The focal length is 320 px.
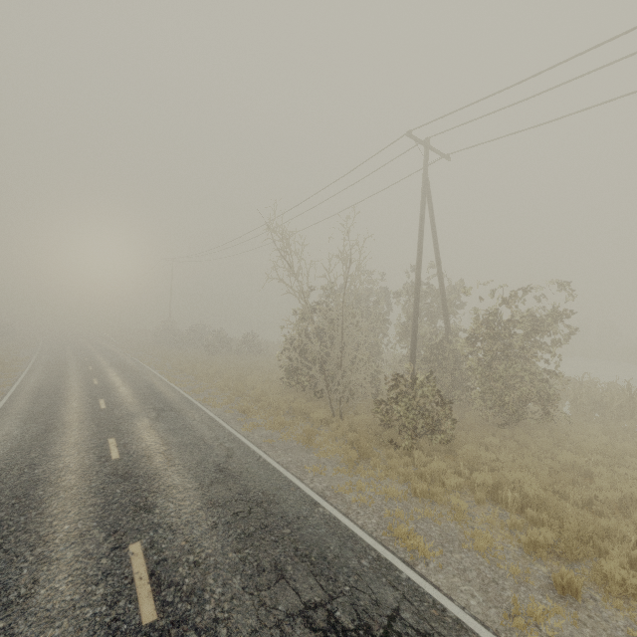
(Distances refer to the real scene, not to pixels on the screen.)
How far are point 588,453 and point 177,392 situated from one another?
1747 cm

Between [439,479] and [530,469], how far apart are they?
2964mm

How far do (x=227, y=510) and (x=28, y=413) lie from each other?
1168 cm

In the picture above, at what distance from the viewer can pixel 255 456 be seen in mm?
9461

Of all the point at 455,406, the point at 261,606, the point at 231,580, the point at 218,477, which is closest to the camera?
the point at 261,606

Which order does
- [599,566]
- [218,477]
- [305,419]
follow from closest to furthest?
[599,566] → [218,477] → [305,419]

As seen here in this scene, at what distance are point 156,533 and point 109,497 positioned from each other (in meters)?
1.99

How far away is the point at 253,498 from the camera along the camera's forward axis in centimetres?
720

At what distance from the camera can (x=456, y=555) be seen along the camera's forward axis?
5859 millimetres

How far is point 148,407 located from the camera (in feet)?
45.6

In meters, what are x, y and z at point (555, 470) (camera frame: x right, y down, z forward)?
(6.74, 4.31, 9.05)

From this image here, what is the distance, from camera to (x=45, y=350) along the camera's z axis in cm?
3419

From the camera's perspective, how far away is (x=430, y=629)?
14.0 ft

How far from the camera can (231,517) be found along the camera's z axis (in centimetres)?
646

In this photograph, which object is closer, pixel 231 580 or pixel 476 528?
pixel 231 580

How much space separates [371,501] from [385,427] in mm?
4587

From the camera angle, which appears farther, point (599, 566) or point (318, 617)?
point (599, 566)

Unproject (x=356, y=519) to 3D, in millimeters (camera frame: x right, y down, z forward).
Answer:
(820, 4292, 6816)

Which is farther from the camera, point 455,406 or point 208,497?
point 455,406

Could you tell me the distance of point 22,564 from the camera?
5.15 metres

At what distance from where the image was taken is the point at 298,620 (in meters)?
4.29

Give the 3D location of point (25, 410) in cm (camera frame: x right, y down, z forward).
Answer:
(-1228, 386, 1334)
